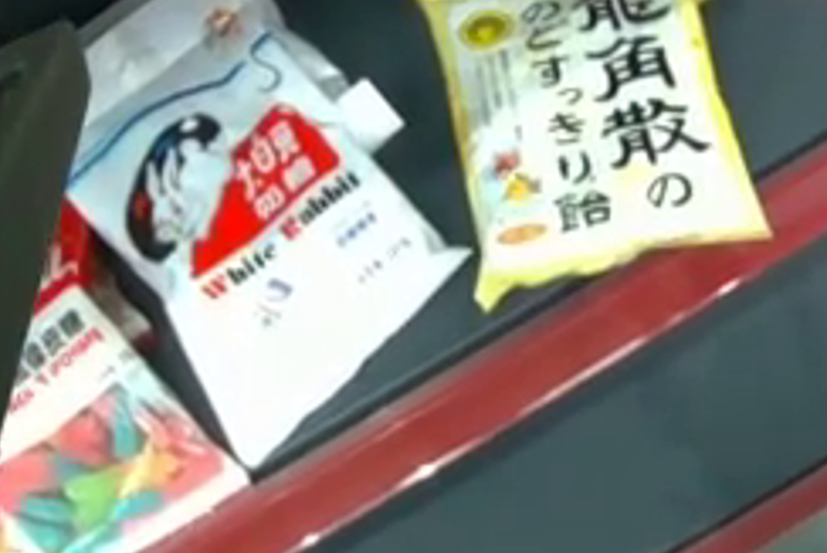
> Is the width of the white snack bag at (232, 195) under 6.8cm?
Nope.
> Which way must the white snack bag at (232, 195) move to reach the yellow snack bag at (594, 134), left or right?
right
